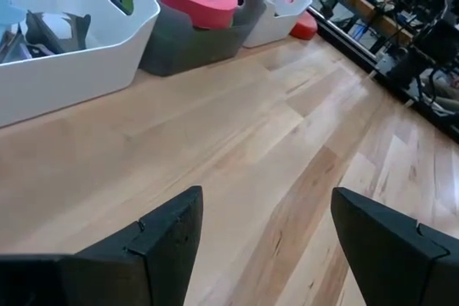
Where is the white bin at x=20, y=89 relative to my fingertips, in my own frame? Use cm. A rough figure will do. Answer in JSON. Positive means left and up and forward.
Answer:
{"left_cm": 16, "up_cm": 3, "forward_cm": 9}
